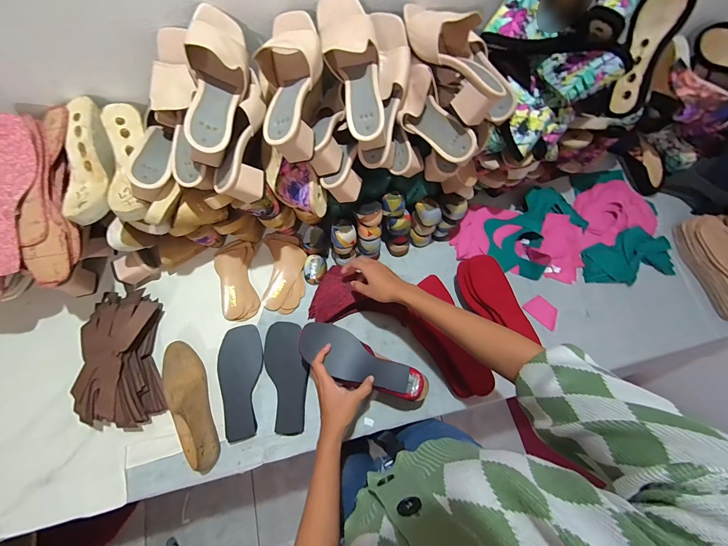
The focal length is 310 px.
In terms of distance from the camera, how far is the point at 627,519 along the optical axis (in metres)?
0.18

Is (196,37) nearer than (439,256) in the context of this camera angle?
Yes

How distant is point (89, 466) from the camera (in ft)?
1.80

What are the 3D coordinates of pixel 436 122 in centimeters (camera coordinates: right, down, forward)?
(12.4, -25.6, 52.2)

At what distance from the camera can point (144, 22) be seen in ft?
1.55

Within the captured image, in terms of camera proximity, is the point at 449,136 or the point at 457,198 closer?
the point at 449,136

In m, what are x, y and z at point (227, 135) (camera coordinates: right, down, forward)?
(-0.196, -0.198, 0.438)

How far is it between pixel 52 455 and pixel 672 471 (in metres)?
0.86

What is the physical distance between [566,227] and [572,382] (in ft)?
1.75

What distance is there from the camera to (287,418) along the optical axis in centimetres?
59.0

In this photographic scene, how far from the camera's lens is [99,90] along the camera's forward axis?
0.55m

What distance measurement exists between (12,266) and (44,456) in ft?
1.14

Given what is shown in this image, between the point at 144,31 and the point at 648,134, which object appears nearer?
the point at 144,31

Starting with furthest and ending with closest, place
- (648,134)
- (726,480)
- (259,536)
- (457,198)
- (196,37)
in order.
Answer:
(259,536) → (648,134) → (457,198) → (196,37) → (726,480)

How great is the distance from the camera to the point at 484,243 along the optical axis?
73.1cm

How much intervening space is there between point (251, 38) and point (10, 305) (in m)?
0.73

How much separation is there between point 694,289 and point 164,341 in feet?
3.89

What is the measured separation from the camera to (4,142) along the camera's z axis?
1.606 feet

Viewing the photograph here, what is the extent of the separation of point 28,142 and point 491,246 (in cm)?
90.6

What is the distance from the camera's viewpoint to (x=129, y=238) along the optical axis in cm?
55.7

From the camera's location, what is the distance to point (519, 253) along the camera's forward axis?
744mm

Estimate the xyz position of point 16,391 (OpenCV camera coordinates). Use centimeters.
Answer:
(-67.0, 22.8, 58.9)

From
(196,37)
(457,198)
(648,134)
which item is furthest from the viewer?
(648,134)
